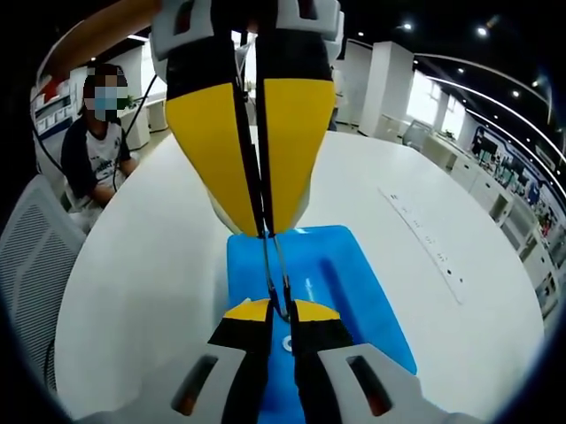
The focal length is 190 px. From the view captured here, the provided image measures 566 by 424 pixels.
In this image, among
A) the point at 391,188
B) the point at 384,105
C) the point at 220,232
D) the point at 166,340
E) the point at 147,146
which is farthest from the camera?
the point at 384,105

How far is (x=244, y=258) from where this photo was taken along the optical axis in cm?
17.5

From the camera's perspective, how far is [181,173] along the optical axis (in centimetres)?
34.9

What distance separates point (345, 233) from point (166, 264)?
0.674ft

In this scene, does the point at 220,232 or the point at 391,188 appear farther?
the point at 391,188

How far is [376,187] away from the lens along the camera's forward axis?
0.378m

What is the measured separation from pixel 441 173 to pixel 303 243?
0.808 meters

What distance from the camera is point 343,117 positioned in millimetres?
3901

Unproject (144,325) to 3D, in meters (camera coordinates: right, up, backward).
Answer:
(-0.139, -0.112, -0.123)

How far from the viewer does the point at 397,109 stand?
3150 millimetres

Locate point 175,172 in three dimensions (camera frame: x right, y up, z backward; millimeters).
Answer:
(-233, 88, -355)

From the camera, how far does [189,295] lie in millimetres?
163

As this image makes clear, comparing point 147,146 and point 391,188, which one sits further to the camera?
point 147,146

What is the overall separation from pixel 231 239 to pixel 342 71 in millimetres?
4689

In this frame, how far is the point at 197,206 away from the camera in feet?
0.896

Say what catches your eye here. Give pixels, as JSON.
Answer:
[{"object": "washer", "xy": [288, 344]}]

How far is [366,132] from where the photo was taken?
3578 millimetres

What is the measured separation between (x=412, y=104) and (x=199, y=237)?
499.5cm
